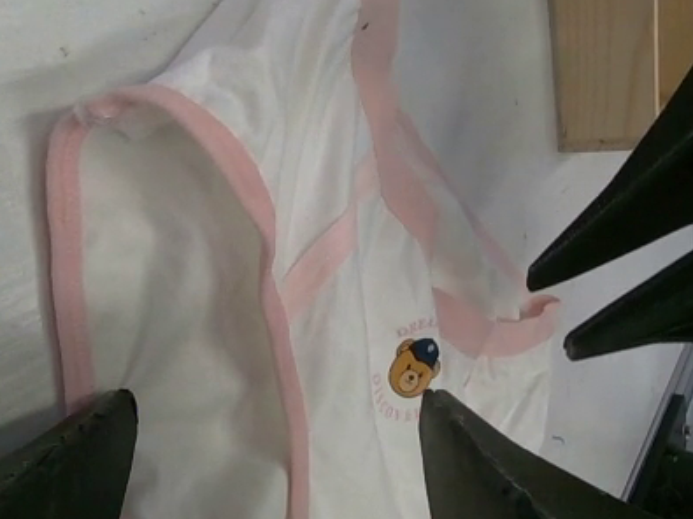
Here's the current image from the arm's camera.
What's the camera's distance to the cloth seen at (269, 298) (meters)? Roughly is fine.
0.17 m
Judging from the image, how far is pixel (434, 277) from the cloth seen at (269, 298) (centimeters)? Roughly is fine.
10 cm
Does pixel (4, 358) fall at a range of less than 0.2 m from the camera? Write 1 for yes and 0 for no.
1
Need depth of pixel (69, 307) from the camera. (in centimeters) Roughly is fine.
14 cm
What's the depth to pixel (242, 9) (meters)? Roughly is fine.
0.17 m
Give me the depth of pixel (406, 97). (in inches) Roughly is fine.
10 in
